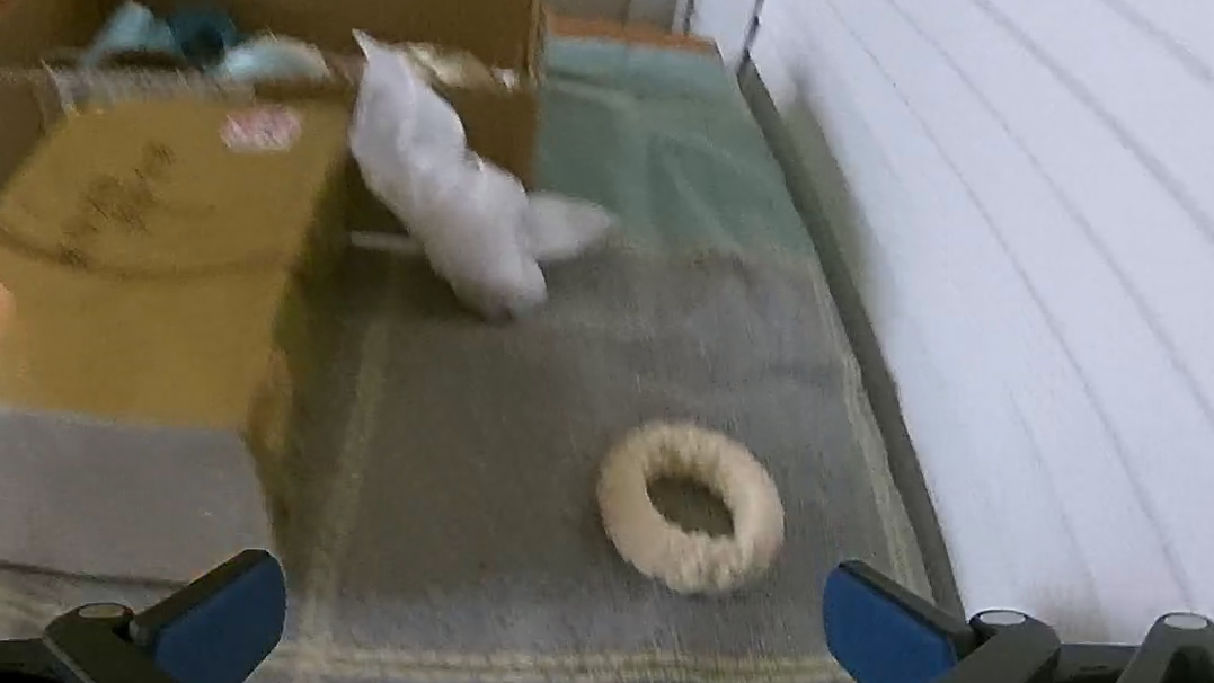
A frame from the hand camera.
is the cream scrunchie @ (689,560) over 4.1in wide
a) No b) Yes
a
